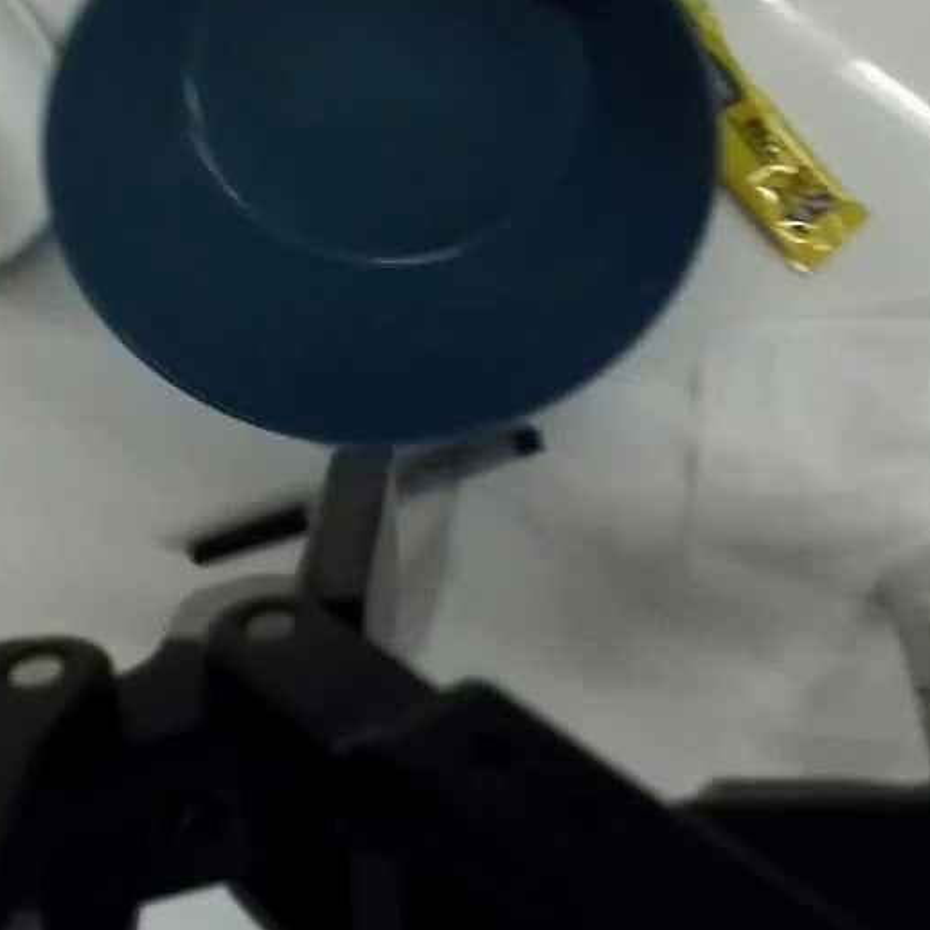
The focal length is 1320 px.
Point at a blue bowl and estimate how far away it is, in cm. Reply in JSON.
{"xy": [380, 155], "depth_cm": 41.4}
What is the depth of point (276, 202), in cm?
42.1
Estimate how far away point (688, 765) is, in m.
0.596
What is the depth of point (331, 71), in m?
0.398
